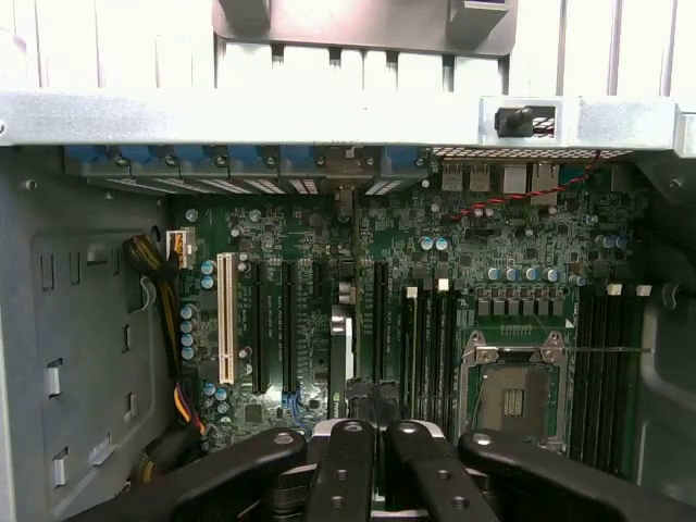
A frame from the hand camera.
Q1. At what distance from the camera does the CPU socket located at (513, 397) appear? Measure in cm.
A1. 30.0 centimeters

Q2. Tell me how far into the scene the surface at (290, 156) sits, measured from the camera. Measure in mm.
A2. 166 millimeters

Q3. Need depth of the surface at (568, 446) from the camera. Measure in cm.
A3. 30.4 centimeters

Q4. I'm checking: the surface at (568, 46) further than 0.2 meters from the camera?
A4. yes

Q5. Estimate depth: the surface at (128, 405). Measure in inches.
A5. 9.2 inches

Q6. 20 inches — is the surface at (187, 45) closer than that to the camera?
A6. yes

